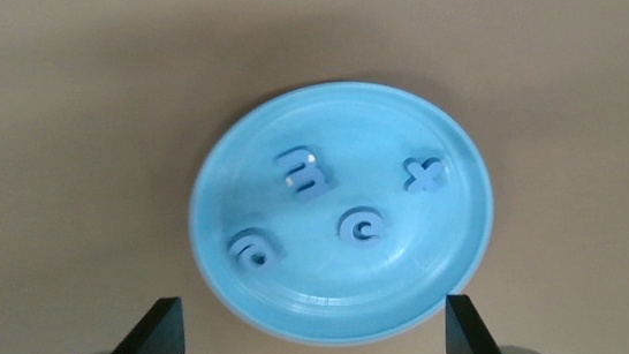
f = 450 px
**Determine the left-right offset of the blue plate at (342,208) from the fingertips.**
Right by 1.2cm

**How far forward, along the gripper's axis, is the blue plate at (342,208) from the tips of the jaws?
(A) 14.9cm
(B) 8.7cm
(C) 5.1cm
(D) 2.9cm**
A

